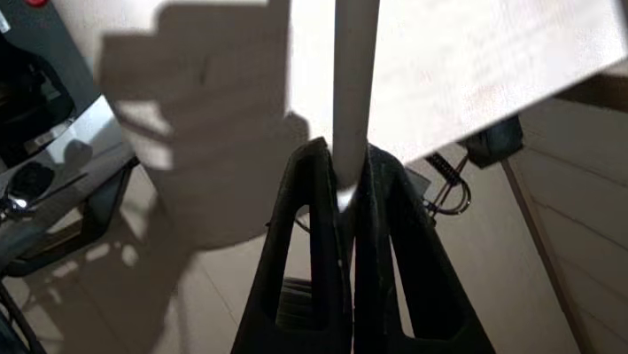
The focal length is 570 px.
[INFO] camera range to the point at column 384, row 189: 12 cm
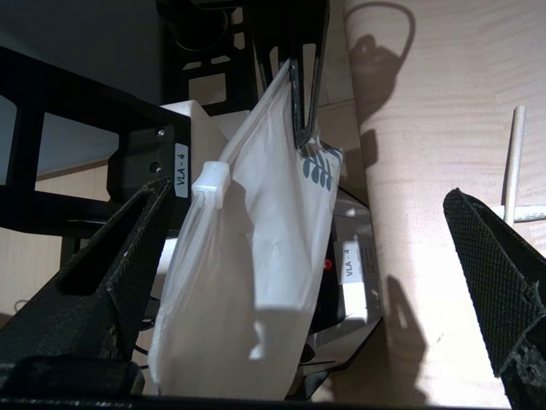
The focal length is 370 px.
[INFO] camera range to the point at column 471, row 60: 37 cm
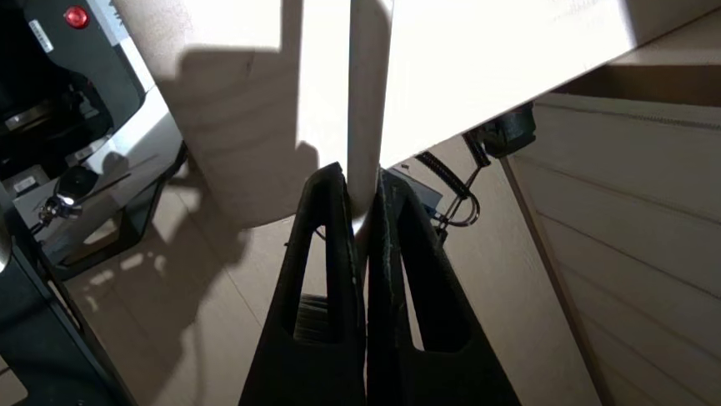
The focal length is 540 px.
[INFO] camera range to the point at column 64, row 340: 33 cm
